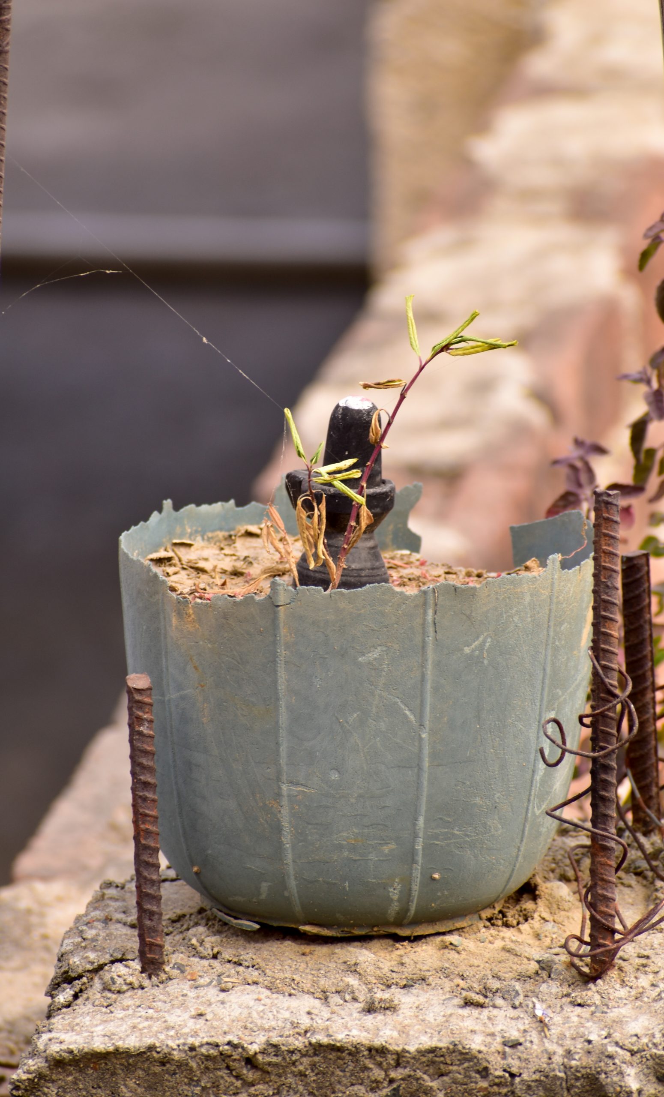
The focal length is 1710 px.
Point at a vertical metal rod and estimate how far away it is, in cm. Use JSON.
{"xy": [604, 731], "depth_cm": 71.7}
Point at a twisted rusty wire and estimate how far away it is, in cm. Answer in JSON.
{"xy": [588, 908], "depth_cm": 72.3}
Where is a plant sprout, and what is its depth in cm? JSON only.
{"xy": [377, 437], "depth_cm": 72.6}
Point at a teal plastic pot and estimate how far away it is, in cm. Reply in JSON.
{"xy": [360, 729], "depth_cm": 70.4}
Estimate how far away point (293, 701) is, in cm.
70.6
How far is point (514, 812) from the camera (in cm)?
73.5
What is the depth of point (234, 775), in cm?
72.2
